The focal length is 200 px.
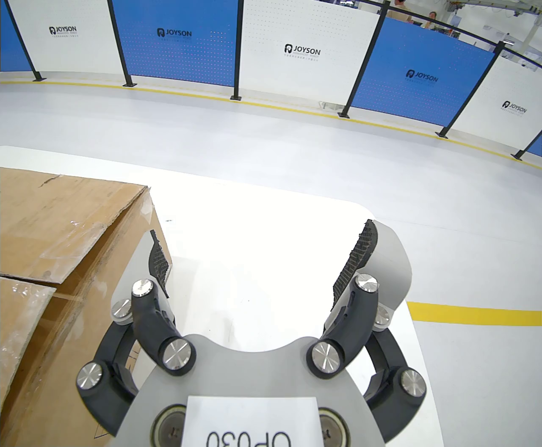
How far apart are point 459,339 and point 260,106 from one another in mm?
2732

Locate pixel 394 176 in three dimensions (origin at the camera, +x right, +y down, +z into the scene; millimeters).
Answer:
(1266, -375, 1839)

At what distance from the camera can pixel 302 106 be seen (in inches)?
103.99

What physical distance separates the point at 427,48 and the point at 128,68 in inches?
140.36

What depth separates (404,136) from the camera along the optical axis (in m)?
2.527

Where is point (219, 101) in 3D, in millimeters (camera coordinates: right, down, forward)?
(-492, -1400, 2469)

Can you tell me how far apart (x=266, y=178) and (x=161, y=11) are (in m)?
2.253

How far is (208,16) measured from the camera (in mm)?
2048

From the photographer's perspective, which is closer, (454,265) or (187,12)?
(454,265)

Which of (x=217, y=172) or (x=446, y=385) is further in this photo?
(x=217, y=172)

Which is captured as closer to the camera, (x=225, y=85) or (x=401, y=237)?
(x=401, y=237)

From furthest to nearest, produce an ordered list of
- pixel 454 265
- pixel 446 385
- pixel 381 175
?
pixel 381 175 > pixel 454 265 > pixel 446 385

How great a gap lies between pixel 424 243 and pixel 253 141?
1612 millimetres

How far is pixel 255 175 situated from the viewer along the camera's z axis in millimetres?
1591

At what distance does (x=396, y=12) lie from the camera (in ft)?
6.145

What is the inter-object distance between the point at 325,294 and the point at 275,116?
7.897 ft

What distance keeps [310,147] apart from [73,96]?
2661 millimetres

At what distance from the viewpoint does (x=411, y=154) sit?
2193 mm

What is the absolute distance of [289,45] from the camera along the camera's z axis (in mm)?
2171

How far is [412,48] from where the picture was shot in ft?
6.788

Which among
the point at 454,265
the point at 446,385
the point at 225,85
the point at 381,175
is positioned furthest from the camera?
the point at 225,85

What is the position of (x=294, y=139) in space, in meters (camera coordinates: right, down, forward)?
(0.351, -0.785, 2.055)

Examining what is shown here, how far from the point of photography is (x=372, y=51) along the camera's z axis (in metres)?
2.142
